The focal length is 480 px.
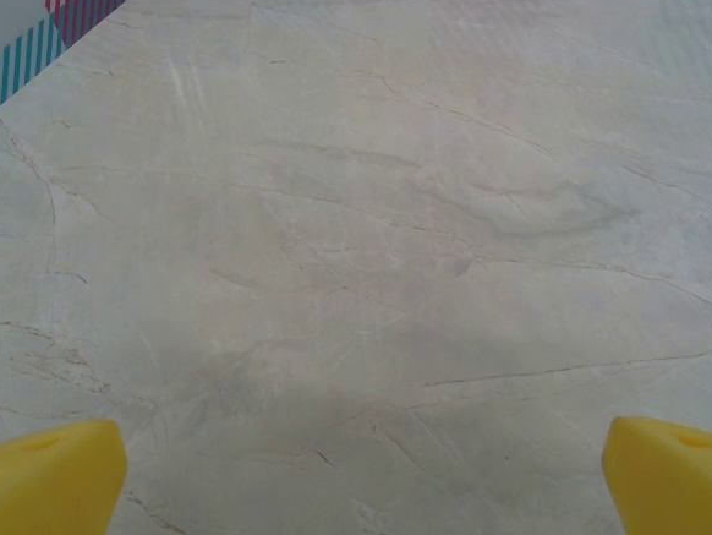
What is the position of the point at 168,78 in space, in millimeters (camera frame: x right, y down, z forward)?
(-107, -107, 272)

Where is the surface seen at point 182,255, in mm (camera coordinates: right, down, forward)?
(-69, -5, 192)

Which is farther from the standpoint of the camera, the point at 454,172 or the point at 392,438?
the point at 454,172

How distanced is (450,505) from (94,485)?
0.094 m

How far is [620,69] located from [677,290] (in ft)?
0.524

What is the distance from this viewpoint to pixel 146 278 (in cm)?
18.5

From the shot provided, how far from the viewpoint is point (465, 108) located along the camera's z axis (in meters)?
0.252

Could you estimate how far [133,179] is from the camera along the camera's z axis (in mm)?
220

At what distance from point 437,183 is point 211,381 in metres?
0.128

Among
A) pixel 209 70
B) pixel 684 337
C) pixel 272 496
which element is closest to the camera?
pixel 272 496

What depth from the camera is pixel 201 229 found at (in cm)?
20.1

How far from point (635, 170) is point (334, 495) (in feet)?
0.640

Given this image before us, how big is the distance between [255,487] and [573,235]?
15.4 centimetres

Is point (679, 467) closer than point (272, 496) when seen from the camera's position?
Yes

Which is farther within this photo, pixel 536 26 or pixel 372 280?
pixel 536 26

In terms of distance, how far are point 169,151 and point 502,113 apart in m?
0.170

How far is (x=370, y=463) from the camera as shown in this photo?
0.144m

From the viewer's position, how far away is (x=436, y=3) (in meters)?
0.329

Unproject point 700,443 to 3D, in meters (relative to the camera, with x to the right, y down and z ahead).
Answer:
(0.056, 0.029, 0.078)

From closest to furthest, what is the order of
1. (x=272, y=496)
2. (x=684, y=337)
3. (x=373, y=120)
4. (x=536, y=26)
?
(x=272, y=496) → (x=684, y=337) → (x=373, y=120) → (x=536, y=26)

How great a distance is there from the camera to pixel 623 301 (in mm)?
178

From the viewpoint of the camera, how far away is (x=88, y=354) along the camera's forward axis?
0.166 m

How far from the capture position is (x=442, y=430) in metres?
0.149
